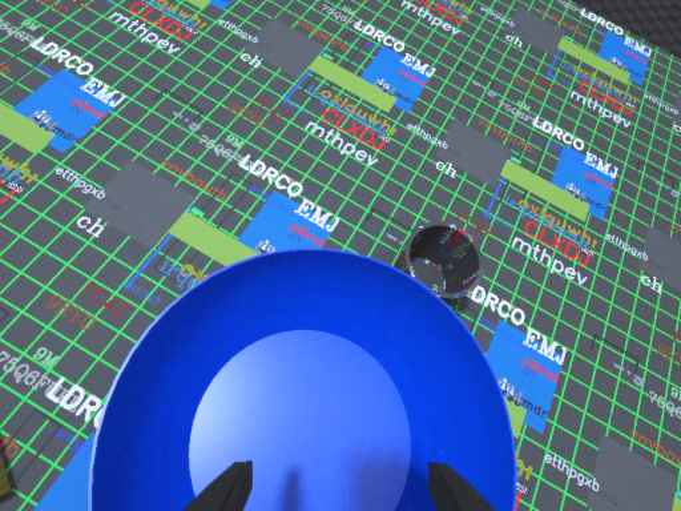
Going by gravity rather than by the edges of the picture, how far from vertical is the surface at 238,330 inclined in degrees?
27°.
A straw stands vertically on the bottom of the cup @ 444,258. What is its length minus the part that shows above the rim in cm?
4.1 centimetres.
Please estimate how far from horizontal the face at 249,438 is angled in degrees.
0°.
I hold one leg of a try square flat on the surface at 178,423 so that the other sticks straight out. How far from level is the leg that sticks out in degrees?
28°.
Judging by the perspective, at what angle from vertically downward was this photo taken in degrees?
25°.
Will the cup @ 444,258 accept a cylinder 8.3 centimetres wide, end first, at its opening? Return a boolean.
False
